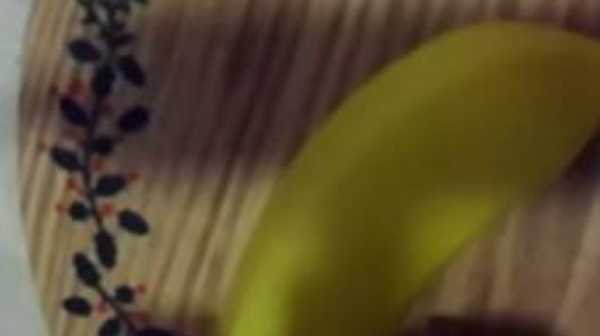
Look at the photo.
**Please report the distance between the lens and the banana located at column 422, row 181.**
Around 116 mm.

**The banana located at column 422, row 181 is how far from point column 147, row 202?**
Around 65 mm.

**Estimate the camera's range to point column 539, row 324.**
Around 146 mm.

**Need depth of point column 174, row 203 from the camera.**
Around 150 mm.

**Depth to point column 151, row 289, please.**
Around 154 mm.

